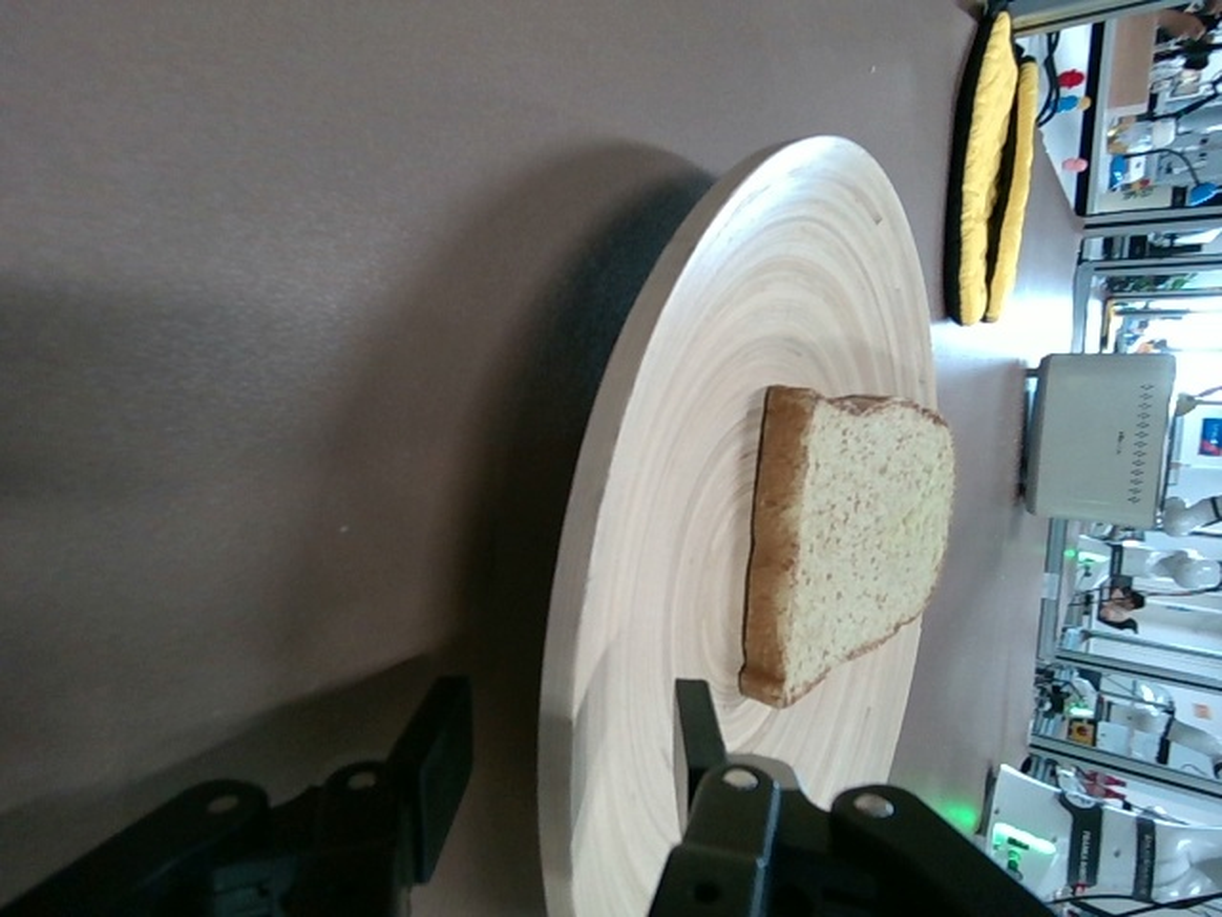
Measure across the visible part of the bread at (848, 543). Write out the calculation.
Real span ≈ 10.9 cm
Edges: (838, 665), (861, 396)
Apparent span = √((861 − 838)² + (665 − 396)²) = 270 px
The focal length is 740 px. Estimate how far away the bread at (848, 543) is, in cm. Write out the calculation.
Distance from the camera = focal length × real span ÷ apparent span = 740 × 10.9 ÷ 270 = 29.9 cm
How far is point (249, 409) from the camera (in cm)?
13.0
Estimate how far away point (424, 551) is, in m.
0.17
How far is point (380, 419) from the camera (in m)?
0.15
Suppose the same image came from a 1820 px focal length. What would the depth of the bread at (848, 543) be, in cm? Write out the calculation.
Distance from the camera = focal length × real span ÷ apparent span = 1820 × 10.9 ÷ 270 = 73.5 cm
